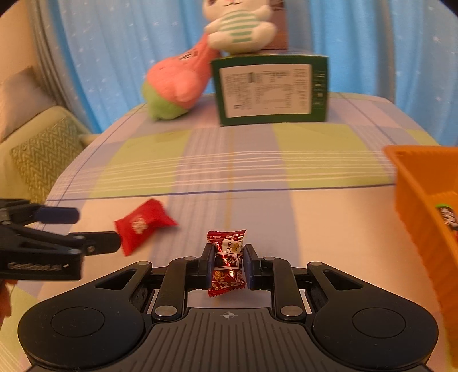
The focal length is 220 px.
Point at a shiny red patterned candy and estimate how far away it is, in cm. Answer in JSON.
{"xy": [227, 271], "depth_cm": 12.8}
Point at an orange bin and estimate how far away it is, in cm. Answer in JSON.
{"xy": [412, 183], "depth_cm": 13.7}
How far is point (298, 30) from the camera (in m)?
0.425
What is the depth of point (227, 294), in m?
0.164
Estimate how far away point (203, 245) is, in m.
0.202
